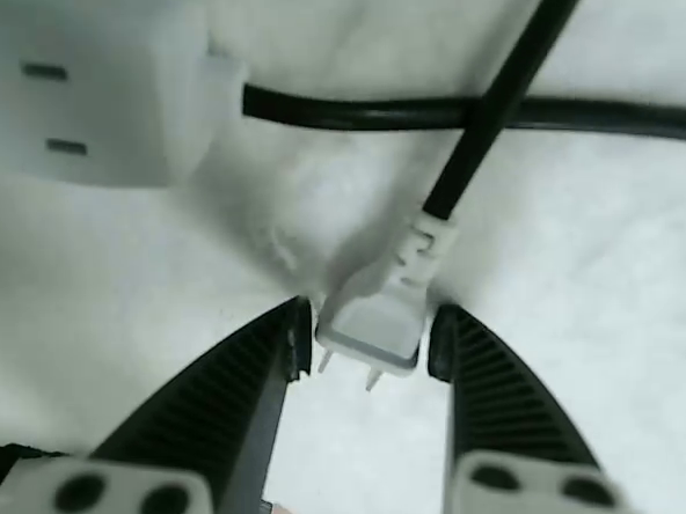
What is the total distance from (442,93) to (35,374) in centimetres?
14.3

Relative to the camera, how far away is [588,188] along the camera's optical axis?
3.66 inches

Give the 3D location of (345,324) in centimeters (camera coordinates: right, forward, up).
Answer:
(0.1, 11.4, -1.5)

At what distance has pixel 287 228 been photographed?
10.9cm

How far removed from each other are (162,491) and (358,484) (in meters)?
0.11

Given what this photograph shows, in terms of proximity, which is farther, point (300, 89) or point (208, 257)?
point (208, 257)

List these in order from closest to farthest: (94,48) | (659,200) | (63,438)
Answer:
(94,48), (659,200), (63,438)

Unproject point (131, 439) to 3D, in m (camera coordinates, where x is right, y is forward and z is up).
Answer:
(-0.035, 0.087, -0.030)

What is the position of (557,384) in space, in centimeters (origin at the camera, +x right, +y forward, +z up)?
(5.1, 12.5, -3.0)

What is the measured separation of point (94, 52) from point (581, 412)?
12.7 cm

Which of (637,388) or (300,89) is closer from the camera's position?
(300,89)

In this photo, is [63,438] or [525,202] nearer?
[525,202]

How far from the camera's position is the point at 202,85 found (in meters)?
0.09

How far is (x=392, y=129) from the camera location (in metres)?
0.09

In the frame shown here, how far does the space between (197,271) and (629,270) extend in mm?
92

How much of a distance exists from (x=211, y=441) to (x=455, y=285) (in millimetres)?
57

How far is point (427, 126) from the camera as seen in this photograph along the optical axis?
3.48 inches

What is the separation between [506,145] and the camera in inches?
3.57

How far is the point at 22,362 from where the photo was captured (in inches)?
6.08

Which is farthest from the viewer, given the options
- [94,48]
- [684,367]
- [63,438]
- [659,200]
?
[63,438]

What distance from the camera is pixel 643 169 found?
8.9 centimetres

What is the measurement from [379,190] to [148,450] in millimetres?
60

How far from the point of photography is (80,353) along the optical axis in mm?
147
